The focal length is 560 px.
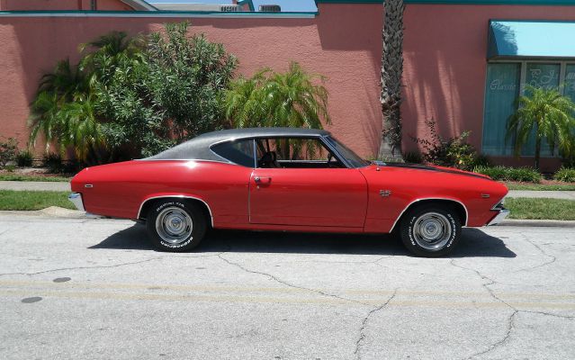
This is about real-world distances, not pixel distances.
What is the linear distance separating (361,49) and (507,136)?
13.1 feet

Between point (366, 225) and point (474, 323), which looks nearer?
point (474, 323)

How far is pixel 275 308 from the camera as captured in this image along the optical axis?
16.3 feet

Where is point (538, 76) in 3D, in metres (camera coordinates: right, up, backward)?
(6.06, 2.51, -13.63)

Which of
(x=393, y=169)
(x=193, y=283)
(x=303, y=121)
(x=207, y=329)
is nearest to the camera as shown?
(x=207, y=329)

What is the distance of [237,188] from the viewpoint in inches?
259

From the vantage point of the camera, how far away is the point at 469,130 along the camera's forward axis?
13586 mm

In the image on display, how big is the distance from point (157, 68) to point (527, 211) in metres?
7.97

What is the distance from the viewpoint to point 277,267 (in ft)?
20.5

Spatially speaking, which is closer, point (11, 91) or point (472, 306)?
point (472, 306)

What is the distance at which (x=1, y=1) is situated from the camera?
14477mm

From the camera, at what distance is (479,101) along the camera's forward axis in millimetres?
13594

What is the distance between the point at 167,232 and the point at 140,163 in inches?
35.6

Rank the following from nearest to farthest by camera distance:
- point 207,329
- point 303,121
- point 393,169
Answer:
point 207,329 → point 393,169 → point 303,121

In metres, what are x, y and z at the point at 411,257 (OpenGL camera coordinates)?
(1.48, -0.93, -6.73)

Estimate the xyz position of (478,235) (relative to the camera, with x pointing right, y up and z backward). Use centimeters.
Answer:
(270, -78, -800)

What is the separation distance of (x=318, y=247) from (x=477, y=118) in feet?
26.5

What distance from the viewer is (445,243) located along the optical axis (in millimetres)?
6680

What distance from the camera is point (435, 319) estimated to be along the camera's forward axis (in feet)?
15.6

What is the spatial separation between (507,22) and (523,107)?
80.9 inches

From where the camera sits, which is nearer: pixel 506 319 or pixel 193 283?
pixel 506 319

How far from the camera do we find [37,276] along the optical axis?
585 centimetres

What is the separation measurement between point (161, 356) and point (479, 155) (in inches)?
447
